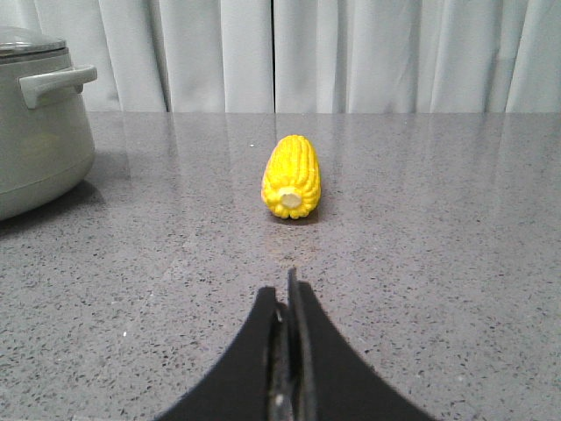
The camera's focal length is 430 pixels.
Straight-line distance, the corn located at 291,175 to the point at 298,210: 3 cm.
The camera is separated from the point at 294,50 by 73 cm.
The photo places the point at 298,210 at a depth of 36 cm.
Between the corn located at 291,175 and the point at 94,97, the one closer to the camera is the corn located at 291,175.
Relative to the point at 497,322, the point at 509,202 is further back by 15 cm.
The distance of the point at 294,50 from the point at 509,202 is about 45 cm.
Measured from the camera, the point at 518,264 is 30 cm away.
